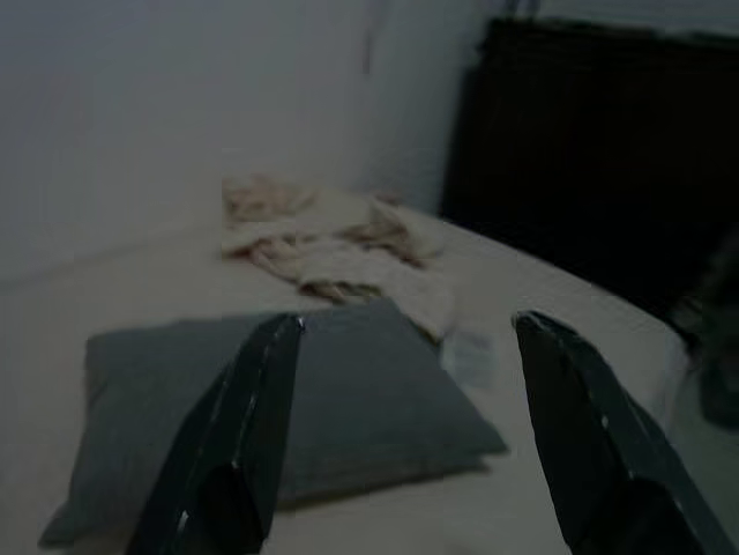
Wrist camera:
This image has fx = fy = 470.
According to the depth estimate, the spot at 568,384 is 8.5 centimetres from the camera.
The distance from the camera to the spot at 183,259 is 88.2 centimetres.
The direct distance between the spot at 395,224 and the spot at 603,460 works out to 79.9 centimetres.
